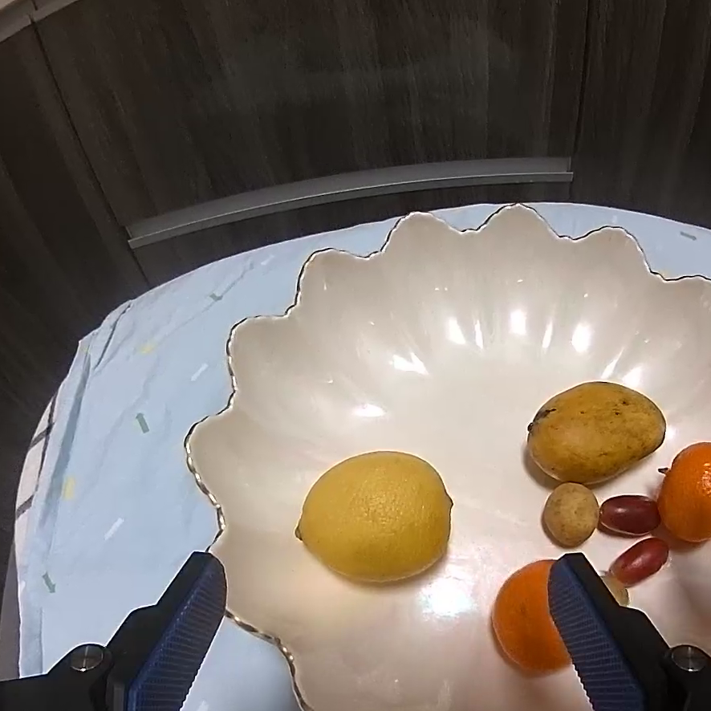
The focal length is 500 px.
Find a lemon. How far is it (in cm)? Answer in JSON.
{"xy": [376, 514], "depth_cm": 18.3}
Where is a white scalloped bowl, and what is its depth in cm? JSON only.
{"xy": [430, 348], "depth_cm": 27.8}
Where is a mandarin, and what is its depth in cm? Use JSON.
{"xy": [702, 485], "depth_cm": 18.2}
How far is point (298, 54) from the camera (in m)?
0.395
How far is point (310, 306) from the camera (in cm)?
25.2
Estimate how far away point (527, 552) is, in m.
0.219
